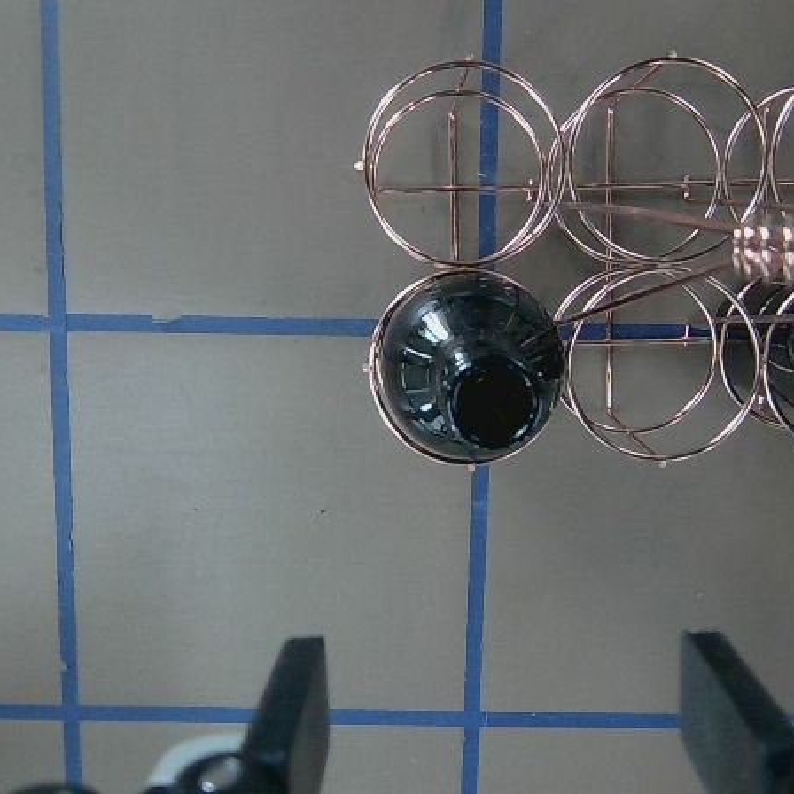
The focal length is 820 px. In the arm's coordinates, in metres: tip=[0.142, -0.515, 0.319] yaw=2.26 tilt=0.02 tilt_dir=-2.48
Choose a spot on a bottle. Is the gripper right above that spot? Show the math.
Bottle: at (458, 403)
Spot straight below the gripper: (461, 428)
Error right in the image ≈ -0.007 m
Error up in the image ≈ 0.046 m
Image right, in the arm's axes = (cos(yaw), sin(yaw)) = (cos(2.26), sin(2.26)) = (-0.636, 0.772)
Image up, in the arm's axes = (-sin(yaw), cos(yaw)) = (-0.772, -0.636)
Move = error right × image right + error up × image up = -0.007 × (-0.636, 0.772) + 0.046 × (-0.772, -0.636) = (-0.031, -0.035) m
New position = tip + move = (0.142, -0.515) + (-0.031, -0.035) = (0.111, -0.550) m
Length of the move = √((-0.031)² + (-0.035)²) = 0.047 m
Lined up (within 0.02 m)? 0.047 ≥ 0.02, so no
